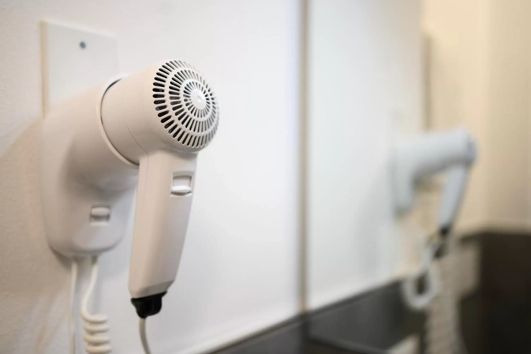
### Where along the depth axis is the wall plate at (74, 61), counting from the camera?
0.433 meters

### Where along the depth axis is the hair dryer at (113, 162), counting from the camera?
0.389 meters

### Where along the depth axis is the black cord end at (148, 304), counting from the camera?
0.394 meters

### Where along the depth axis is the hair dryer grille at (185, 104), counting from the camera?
0.349 meters

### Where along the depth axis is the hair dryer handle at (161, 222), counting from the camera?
0.369 meters

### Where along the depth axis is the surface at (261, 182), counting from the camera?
0.616 meters

